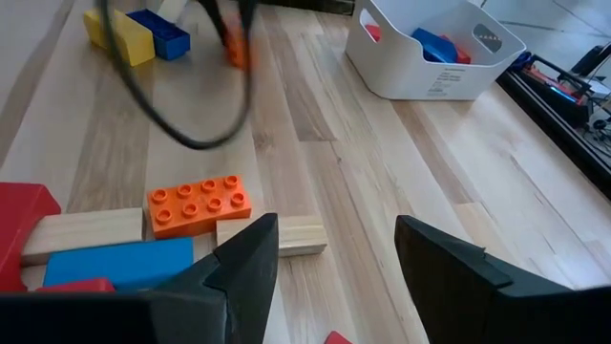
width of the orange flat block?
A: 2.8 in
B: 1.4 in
B: 1.4 in
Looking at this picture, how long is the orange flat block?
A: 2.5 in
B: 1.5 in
A: 2.5 in
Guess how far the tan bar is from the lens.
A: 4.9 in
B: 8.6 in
B: 8.6 in
